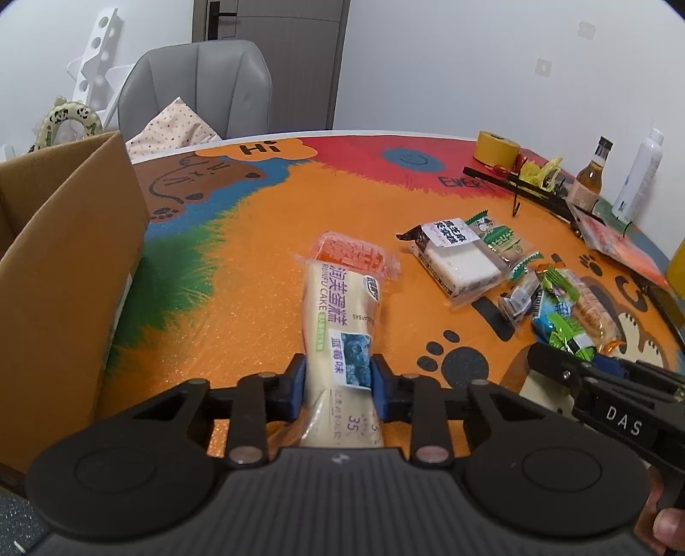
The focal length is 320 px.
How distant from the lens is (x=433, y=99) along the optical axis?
1077 millimetres

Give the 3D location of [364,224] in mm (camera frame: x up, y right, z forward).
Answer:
(58, 23, 290)

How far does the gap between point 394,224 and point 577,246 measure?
0.885ft

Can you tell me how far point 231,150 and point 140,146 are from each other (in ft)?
1.80

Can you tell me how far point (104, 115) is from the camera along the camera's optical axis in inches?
42.76

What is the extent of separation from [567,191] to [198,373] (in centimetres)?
59.3

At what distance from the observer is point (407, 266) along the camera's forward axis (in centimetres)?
25.2

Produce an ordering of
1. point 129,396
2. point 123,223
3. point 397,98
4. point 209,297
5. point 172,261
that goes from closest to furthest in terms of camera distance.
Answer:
point 129,396 → point 123,223 → point 209,297 → point 172,261 → point 397,98

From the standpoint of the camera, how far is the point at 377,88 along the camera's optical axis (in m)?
1.38

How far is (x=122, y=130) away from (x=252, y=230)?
0.79m

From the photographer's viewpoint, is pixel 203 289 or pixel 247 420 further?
pixel 203 289

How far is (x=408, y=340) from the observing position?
7.84 inches

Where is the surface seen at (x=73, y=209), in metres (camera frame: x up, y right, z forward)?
(0.037, -0.128, 0.111)

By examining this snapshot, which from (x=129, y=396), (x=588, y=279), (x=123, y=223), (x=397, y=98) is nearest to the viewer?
(x=129, y=396)

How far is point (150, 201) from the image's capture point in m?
0.29

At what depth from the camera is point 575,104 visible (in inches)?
22.86

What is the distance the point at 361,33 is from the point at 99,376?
1.89 meters

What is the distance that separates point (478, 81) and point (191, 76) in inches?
36.90

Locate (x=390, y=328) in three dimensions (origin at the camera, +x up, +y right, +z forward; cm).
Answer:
(-2.7, 3.3, 20.4)

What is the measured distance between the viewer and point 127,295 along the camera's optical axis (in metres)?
0.19

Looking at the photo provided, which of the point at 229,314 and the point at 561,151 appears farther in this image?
the point at 561,151

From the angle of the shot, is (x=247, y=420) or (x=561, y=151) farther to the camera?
(x=561, y=151)

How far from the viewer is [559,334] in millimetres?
173
